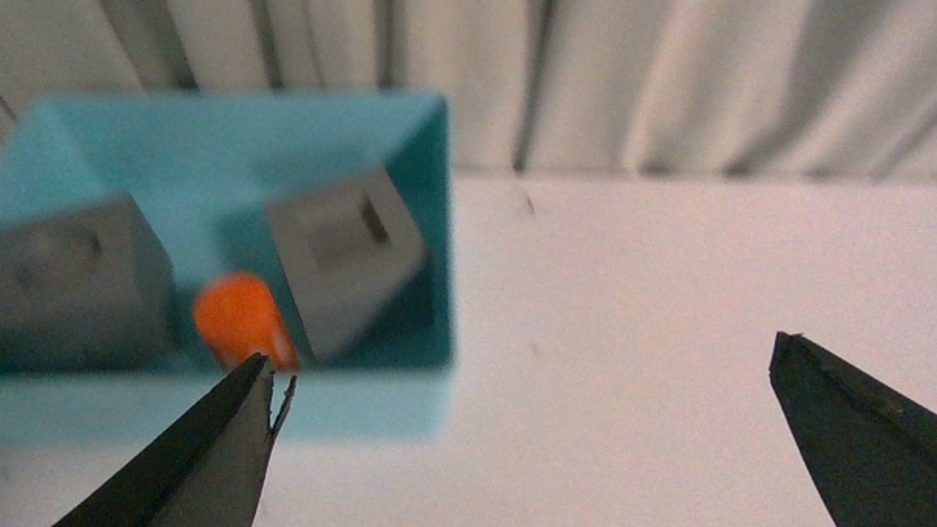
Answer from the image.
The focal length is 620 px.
<question>How far past the fingertips, in the pointing direction, is the square-recess gray cube at (x=74, y=294)?</question>
<answer>0.222 meters</answer>
<question>How far apart sideways are the gripper tips and the square-recess gray cube at (x=74, y=294), and in what direction?</question>
<answer>Left: 0.236 meters</answer>
